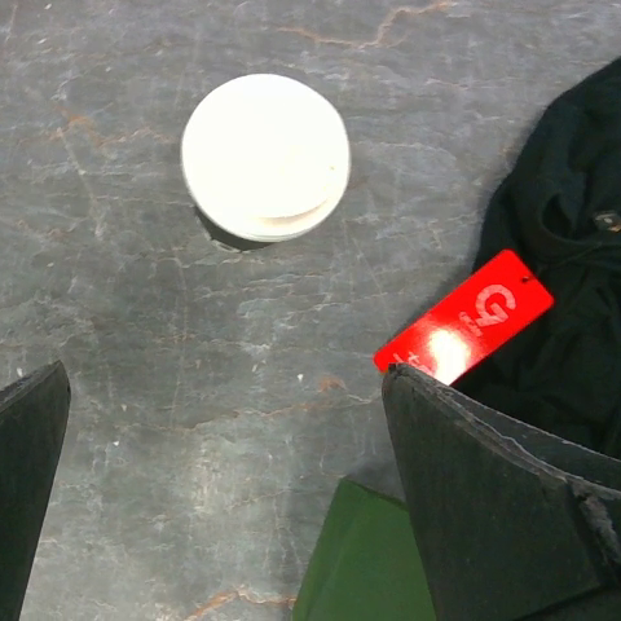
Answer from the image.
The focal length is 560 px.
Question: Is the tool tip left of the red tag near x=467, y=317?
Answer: Yes

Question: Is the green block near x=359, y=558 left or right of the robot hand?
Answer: Right, no doubt.

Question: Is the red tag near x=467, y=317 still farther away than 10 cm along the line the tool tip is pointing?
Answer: Yes

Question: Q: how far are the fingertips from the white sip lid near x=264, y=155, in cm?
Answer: 16.8 cm away.

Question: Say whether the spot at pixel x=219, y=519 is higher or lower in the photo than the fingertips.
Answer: The spot at pixel x=219, y=519 is lower in the photo.

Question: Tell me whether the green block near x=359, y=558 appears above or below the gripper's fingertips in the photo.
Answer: In the photo, the green block near x=359, y=558 is below the gripper's fingertips.

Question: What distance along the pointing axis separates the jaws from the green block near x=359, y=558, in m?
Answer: 0.009 m.

